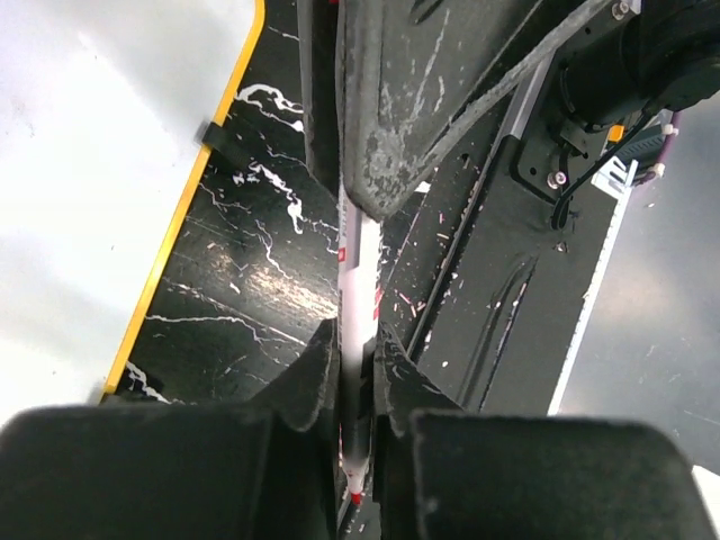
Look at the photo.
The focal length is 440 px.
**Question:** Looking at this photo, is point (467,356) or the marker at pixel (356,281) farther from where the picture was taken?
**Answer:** Point (467,356) is farther.

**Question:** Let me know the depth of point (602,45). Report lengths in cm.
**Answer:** The camera is 31.8 cm from point (602,45).

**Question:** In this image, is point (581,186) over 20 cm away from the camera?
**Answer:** yes

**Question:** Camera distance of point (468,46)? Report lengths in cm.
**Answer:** 8.3 cm, roughly.

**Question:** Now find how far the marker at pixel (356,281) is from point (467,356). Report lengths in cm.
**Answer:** My estimate is 24.4 cm.

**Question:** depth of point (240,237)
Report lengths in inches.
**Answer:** About 10.8 in.

